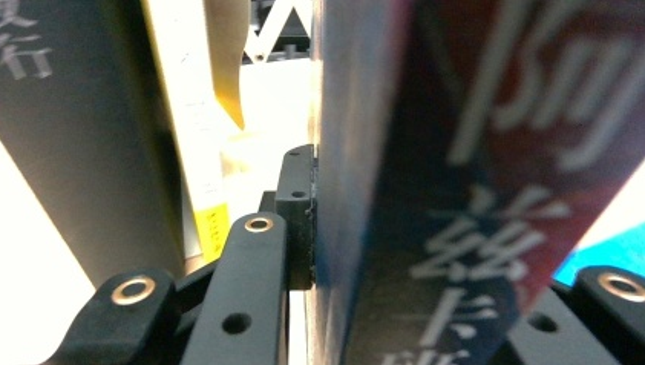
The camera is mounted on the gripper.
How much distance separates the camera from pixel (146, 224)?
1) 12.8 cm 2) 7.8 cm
1)
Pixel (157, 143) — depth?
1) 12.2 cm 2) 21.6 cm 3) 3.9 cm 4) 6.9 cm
1)
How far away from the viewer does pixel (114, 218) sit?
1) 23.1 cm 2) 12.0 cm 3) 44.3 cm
2)
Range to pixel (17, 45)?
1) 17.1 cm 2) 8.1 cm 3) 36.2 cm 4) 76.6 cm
2)
